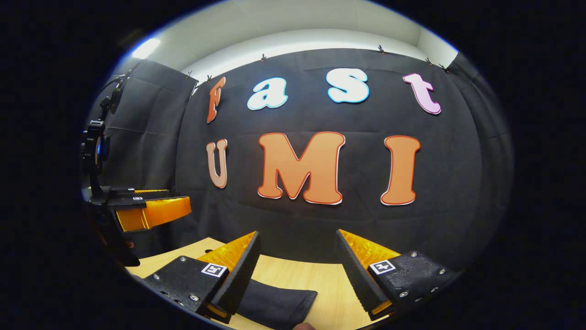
distance from camera to the table at x=311, y=275? Roughly is fine. Spell it out.

Forty-seven centimetres

In this image, is the point at x=232, y=271 over 3 centimetres away from the camera? Answer yes or no.

Yes

What's the depth of the point at x=258, y=175 in this frame? Roughly is fine. Spell it out.

Sixty-six centimetres

Looking at this photo, what's the depth of the point at x=278, y=89? Roughly is fine. Spell it out.

Sixty-eight centimetres

Please tell me the depth of the point at x=346, y=175 as seen from the camera. Roughly is fine. Spell it out.

Fifty-five centimetres

Between the table at x=311, y=275 and the point at x=346, y=175, what's the distance? Roughly is fine. Spell it out.

Fifty-one centimetres

depth of the point at x=168, y=148
Roughly is fine. Spell it out.

Eighty-five centimetres

What's the distance from my viewpoint to the point at x=248, y=208? Roughly is fine. Spell it out.

Sixty-eight centimetres

